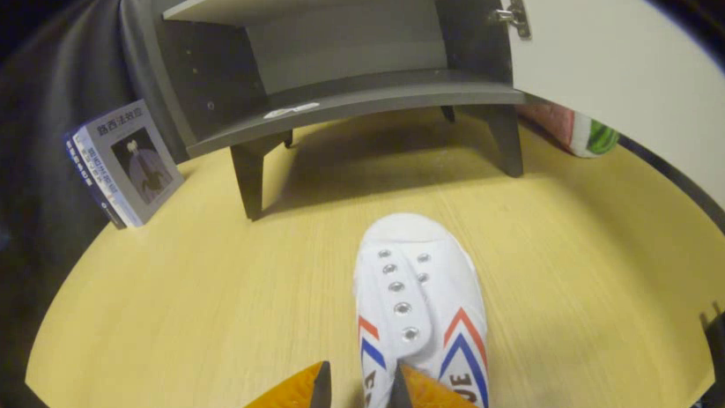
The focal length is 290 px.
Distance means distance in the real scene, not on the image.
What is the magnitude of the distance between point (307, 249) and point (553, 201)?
28.0 cm

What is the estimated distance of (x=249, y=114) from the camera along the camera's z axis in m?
0.32

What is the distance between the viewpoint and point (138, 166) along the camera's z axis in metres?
0.41

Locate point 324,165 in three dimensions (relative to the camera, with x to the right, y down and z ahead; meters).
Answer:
(-0.057, -0.069, 0.436)

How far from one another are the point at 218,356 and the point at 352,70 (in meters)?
0.52

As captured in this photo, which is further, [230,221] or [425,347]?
[230,221]

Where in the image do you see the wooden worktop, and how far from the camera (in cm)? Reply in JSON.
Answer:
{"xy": [167, 314], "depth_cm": 23.9}

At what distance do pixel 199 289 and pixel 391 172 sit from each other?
0.28 m

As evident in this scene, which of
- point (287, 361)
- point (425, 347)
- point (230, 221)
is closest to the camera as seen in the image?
point (425, 347)

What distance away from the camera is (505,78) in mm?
288

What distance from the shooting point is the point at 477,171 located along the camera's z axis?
35.2cm

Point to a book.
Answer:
(125, 161)

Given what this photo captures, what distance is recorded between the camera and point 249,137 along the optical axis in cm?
25.7

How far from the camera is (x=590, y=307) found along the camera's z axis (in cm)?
16.3

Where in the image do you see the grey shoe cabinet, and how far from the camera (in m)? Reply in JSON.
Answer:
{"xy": [345, 94], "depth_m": 0.297}

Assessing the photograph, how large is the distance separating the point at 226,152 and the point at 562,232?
674 millimetres

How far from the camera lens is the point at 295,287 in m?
0.24

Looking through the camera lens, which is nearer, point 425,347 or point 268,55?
point 425,347

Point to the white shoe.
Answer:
[418, 296]

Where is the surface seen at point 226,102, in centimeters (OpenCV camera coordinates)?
(-16.9, -15.5, 31.9)

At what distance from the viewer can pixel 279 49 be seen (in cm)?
42.8
